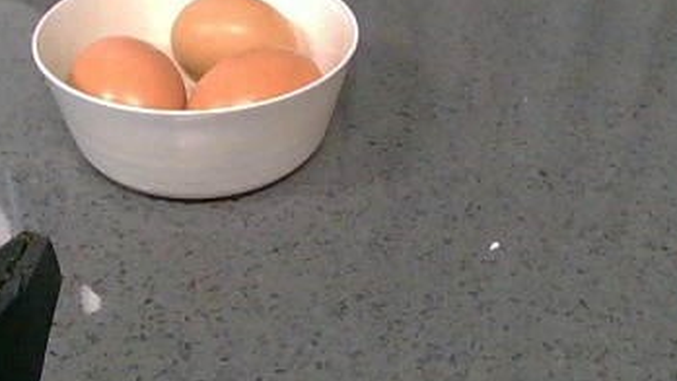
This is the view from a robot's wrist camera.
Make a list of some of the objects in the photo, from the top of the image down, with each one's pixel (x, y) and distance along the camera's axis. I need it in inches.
brown egg: [121, 69]; 10.6 in
brown egg: [249, 76]; 10.4 in

